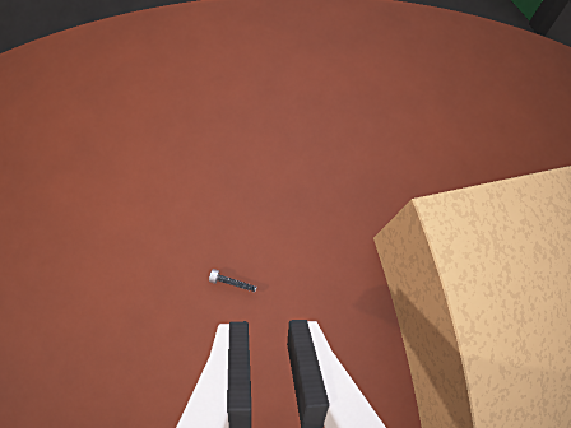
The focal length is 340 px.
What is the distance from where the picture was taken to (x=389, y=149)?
0.225 meters

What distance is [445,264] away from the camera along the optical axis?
136mm

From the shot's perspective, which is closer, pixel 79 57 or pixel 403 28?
pixel 79 57

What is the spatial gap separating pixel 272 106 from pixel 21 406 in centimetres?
26.2

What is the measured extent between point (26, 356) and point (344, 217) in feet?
0.708

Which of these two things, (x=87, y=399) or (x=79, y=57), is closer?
(x=87, y=399)

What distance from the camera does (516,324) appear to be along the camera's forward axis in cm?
12.8

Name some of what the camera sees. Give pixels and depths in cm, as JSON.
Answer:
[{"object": "bolt", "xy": [228, 280], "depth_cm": 17.5}, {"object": "box", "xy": [515, 338], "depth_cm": 12.5}]

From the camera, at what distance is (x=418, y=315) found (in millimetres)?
155

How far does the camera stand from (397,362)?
0.560 feet

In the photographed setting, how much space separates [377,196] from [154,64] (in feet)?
0.653

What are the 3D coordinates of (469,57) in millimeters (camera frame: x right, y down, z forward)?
(191, -159, 285)

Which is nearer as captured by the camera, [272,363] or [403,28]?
[272,363]

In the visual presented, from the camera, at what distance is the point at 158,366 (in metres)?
0.158

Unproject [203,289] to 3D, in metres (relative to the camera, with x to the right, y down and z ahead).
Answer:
(-0.045, 0.041, 0.177)

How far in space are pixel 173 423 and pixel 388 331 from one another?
12.8cm

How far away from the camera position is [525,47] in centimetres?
32.0

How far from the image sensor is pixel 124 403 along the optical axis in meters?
0.147
